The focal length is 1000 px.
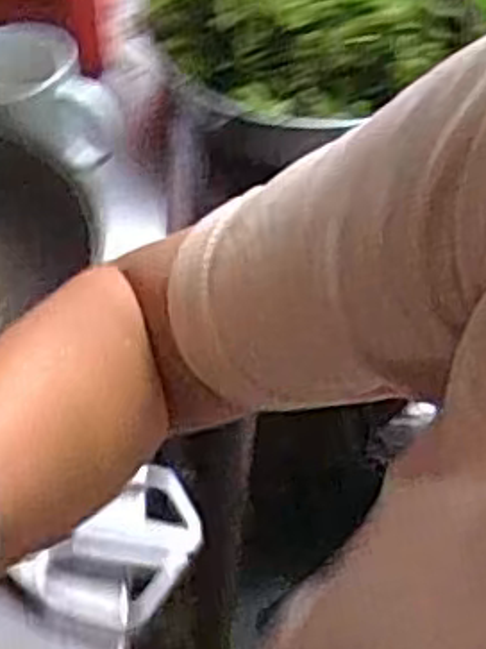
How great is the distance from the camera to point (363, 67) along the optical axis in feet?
2.39

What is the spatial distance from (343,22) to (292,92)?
68mm

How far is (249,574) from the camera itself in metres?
1.27

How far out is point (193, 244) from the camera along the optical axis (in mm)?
364

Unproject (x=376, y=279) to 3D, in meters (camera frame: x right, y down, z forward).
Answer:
(0.039, -0.013, 0.302)

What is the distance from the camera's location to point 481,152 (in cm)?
26.8

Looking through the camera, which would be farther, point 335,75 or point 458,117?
point 335,75

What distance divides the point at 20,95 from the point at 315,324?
16.69 inches

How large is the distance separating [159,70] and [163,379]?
0.42 m

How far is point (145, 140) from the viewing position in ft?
2.44

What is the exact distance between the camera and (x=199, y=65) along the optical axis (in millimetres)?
721

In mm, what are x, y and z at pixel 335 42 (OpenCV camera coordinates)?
(66, -205, 727)

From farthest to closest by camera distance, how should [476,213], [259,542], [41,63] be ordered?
[259,542] → [41,63] → [476,213]

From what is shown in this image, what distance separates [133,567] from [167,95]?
35.2 cm

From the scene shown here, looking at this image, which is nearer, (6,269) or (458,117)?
(458,117)

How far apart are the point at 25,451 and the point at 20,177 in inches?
17.40

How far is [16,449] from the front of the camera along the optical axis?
1.013 feet

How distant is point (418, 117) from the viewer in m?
0.29

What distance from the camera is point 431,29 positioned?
2.481 feet

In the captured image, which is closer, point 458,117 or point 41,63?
point 458,117

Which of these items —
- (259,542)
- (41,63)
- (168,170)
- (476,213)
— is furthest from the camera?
(259,542)

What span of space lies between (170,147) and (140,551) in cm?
33.3

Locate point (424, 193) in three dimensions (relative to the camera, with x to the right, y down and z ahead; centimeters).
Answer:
(5.1, -3.7, 28.5)
